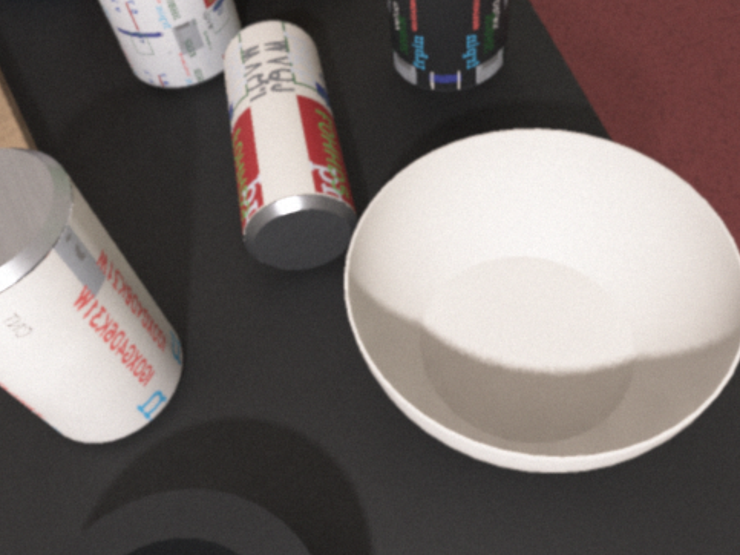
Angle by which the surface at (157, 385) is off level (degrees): 90°
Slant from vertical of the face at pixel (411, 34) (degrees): 0°
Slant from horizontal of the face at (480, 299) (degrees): 0°
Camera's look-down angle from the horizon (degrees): 57°
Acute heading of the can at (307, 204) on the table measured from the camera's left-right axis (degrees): 79°
